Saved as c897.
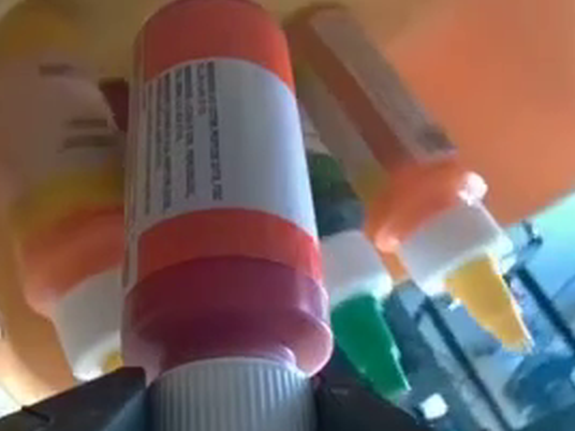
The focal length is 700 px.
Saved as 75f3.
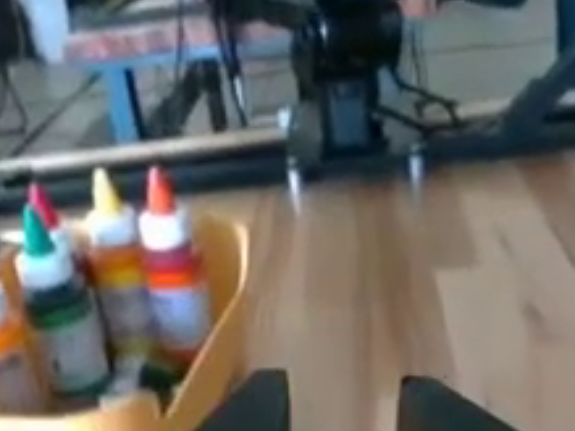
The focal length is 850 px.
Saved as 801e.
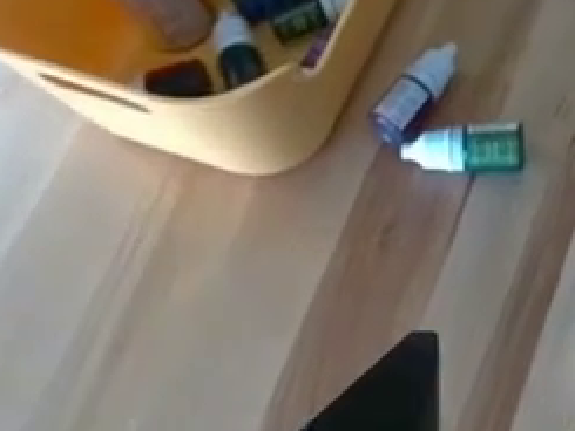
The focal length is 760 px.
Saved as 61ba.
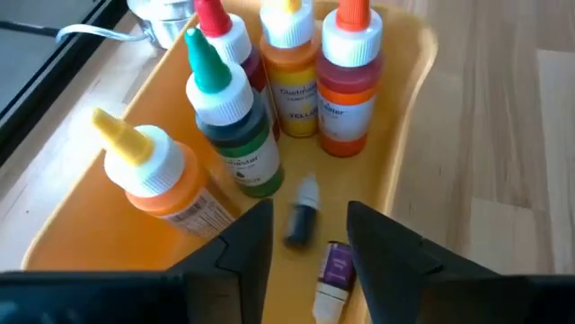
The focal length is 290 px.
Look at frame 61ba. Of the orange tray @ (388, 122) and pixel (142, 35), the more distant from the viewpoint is pixel (142, 35).
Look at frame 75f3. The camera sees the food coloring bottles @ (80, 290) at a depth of 428 mm.
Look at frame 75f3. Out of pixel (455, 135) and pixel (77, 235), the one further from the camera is pixel (455, 135).
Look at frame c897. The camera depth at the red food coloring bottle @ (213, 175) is 114 mm.
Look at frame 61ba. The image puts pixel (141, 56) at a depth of 297 mm.
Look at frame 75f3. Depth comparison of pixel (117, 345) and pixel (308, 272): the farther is pixel (308, 272).
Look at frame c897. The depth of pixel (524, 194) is 254 mm.
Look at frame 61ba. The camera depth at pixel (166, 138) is 116 mm.
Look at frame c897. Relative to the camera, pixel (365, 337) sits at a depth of 171 mm.
